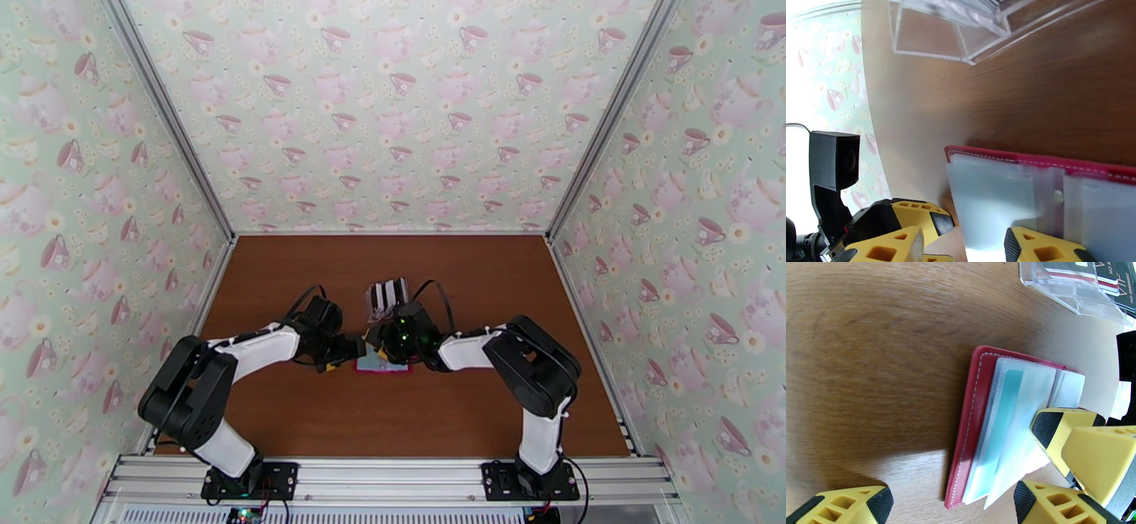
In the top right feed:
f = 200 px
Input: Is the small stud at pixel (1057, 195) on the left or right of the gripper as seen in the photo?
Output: right
